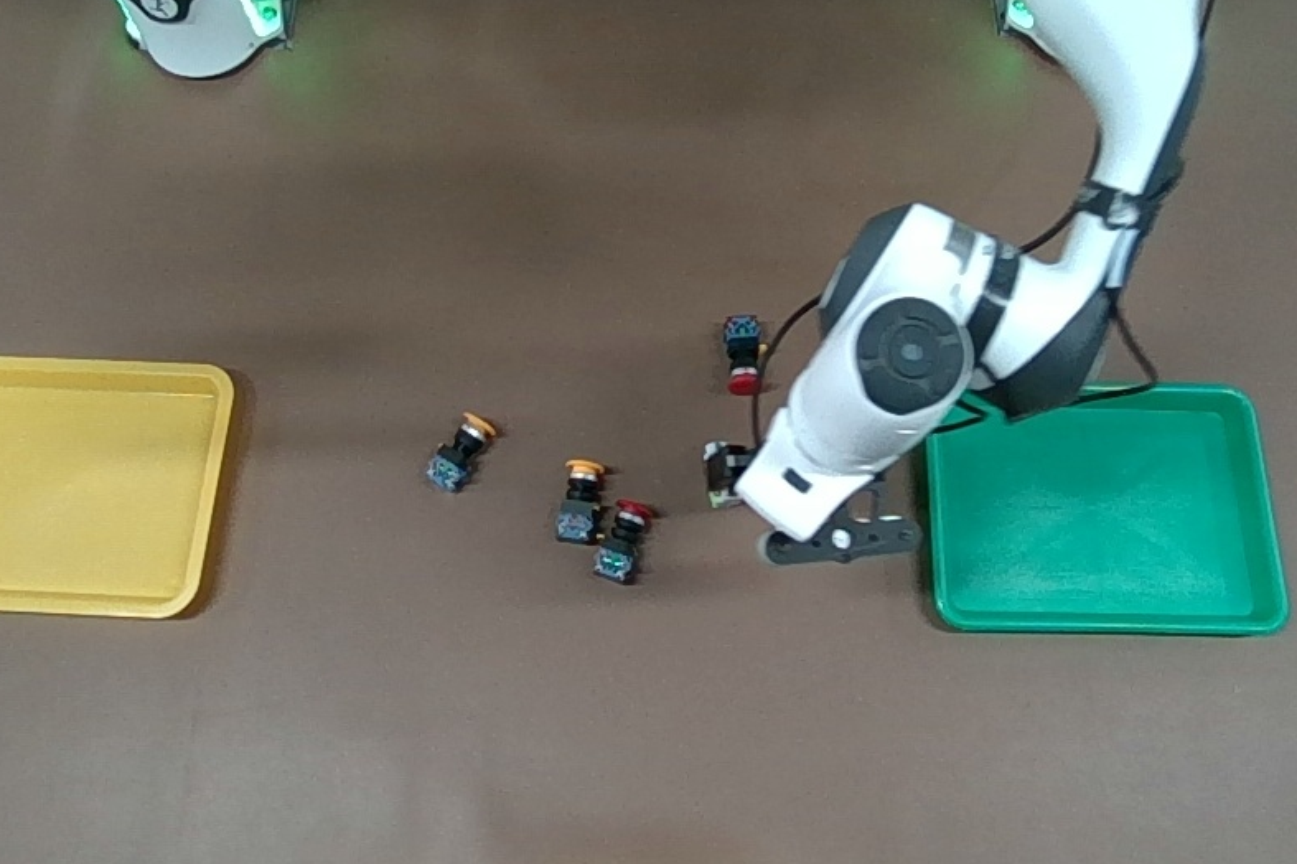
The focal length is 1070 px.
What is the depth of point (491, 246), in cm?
119.8
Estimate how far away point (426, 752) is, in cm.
101.2
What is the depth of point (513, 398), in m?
1.136
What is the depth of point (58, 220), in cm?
121.5
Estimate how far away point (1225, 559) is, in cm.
106.1
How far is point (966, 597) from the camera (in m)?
1.041
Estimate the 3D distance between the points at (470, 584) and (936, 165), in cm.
69.4
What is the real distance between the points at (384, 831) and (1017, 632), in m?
0.622
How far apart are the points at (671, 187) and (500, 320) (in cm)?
24.9
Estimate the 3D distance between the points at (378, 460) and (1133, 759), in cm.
78.8
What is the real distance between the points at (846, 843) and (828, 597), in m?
0.223
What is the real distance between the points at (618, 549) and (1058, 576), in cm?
43.3
